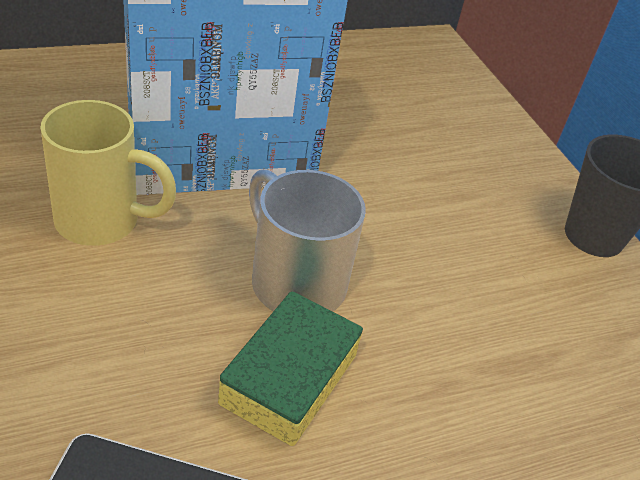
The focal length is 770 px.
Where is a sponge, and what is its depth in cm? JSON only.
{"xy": [289, 367], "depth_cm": 52.5}
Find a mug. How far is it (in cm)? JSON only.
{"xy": [97, 176], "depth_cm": 58.0}
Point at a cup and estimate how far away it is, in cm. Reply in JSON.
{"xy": [606, 199], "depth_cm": 65.3}
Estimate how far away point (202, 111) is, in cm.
63.2
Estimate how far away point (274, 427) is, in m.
0.514
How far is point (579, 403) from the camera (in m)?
0.578
